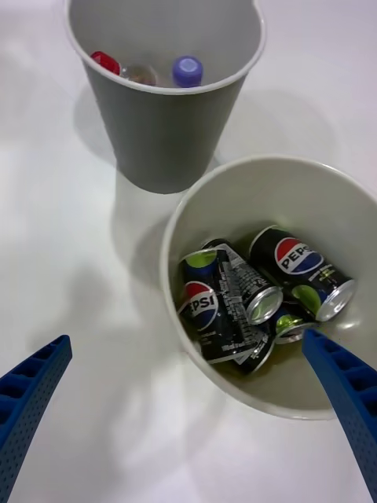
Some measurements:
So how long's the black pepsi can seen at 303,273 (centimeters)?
About 11.6 cm.
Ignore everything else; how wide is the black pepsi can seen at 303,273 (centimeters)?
About 5.1 cm.
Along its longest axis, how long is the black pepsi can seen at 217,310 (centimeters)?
About 10.4 cm.
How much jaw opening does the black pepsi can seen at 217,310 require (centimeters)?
About 5.3 cm.
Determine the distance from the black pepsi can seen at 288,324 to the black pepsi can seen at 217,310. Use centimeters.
About 10.4 cm.
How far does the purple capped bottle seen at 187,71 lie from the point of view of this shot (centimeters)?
About 31.7 cm.
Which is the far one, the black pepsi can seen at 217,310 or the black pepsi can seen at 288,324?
The black pepsi can seen at 288,324.
